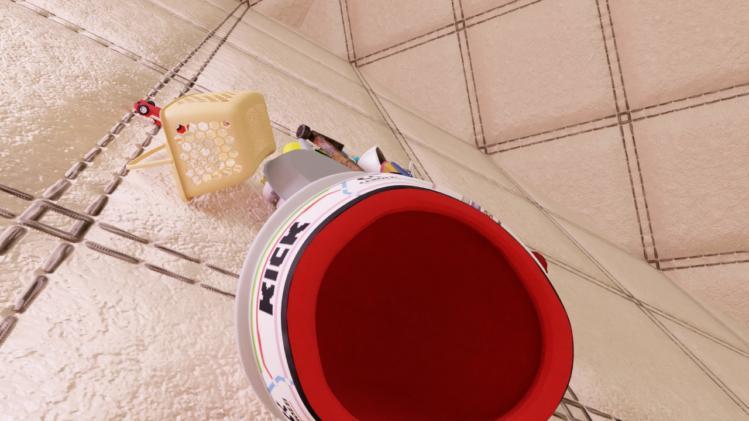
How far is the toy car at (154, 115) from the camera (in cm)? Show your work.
Edge pixels: (135, 102), (185, 131)
Real size ~ 9.6 cm
Size in pixels = sqrt((185 - 135)**2 + (131 - 102)**2) = 58 px
Focal length ~ 540 px
Depth = focal length * real size / size in pixels = 540 * 9.6 / 58 = 89.4 cm
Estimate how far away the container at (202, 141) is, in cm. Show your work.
Edge pixels: (126, 167), (269, 118)
Real size ~ 21.4 cm
Size in pixels = sqrt((269 - 126)**2 + (167 - 118)**2) = 151 px
Depth = focal length * real size / size in pixels = 540 * 21.4 / 151 = 76.5 cm
